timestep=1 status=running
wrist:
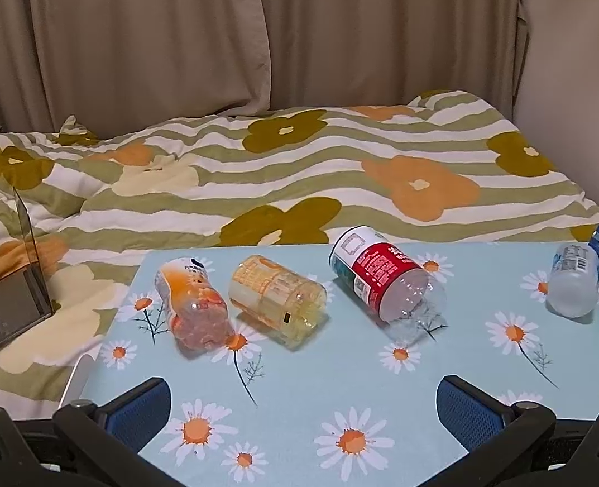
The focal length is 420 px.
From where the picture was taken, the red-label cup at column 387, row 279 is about 0.376m away.
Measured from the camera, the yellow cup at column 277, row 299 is 0.369m away.
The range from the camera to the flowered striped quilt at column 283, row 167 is 1.059m.
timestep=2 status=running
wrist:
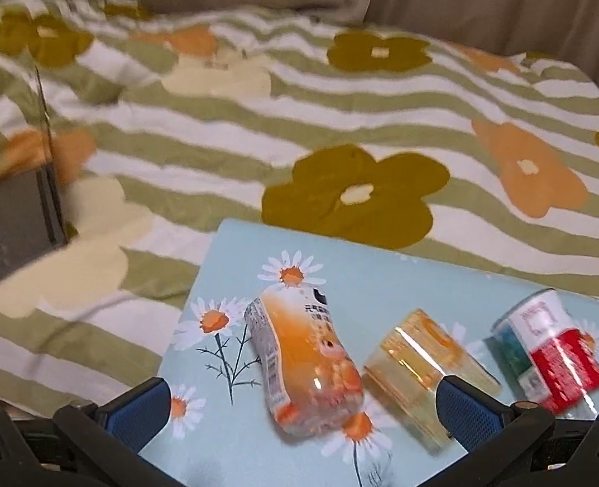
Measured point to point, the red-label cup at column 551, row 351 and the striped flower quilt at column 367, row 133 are 0.581m apart.
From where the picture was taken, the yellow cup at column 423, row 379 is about 0.232m away.
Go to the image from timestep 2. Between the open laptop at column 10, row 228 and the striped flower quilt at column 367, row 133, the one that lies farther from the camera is the striped flower quilt.
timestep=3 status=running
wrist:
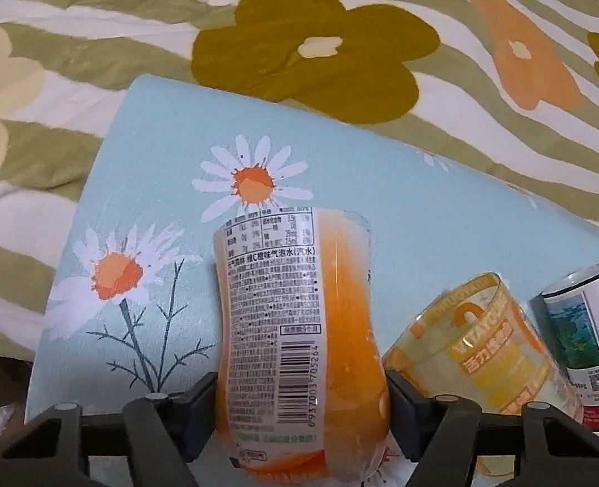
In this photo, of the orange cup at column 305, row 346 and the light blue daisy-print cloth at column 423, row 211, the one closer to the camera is the orange cup.
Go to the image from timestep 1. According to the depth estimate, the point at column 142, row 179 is 1.019m from the camera.
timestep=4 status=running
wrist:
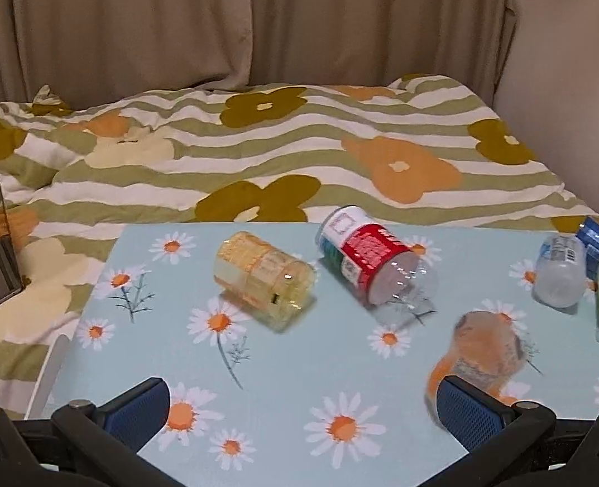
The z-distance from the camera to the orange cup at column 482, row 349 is 0.256m.
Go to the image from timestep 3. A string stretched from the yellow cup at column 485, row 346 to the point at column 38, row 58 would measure 0.496m.
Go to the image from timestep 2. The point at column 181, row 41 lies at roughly 0.884m from the camera.
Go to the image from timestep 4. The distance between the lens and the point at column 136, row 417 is 0.112m.
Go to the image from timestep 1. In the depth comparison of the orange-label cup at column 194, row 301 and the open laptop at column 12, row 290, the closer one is the orange-label cup.
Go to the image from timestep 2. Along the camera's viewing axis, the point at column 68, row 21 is 0.866m out.
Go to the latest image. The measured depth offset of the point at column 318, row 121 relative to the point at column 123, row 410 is 0.934m.
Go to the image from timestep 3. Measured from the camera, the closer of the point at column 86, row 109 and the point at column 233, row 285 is the point at column 233, row 285.
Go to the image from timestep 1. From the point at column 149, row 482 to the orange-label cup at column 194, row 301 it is 0.314m.
